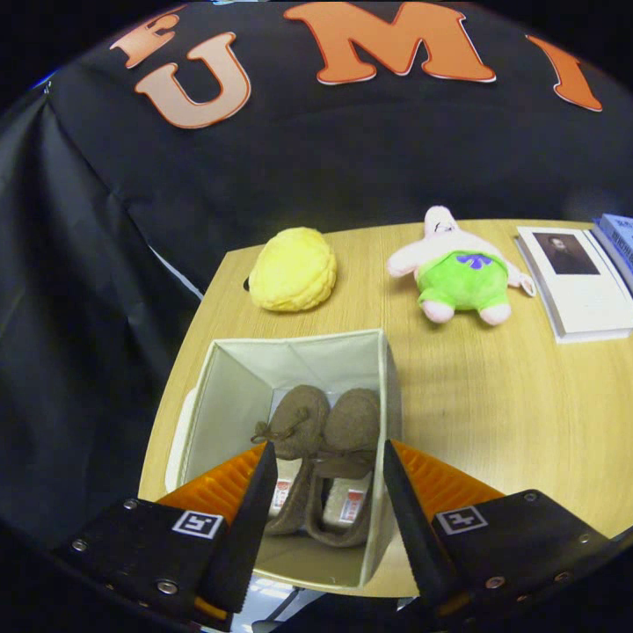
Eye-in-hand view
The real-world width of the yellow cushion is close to 143 millimeters.
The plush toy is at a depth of 344 millimeters.
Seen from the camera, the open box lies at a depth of 355 millimeters.
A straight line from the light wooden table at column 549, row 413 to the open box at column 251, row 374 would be 409 millimeters long.
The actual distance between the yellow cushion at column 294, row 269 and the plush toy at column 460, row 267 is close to 249 millimeters.
